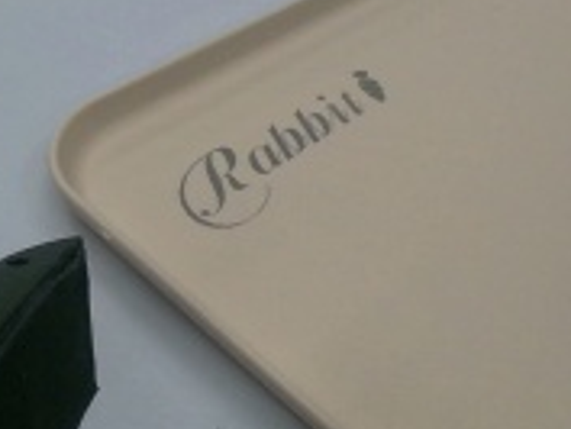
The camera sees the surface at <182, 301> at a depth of 19 cm.
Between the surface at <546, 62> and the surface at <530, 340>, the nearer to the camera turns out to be the surface at <530, 340>.
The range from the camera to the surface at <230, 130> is 25 cm.
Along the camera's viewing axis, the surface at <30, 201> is 22 cm out.
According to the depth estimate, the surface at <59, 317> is 9 cm from the camera.
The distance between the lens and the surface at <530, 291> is 21 cm.
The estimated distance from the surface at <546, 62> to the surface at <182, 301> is 19 cm.
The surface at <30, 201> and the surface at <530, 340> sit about 16 cm from each other.
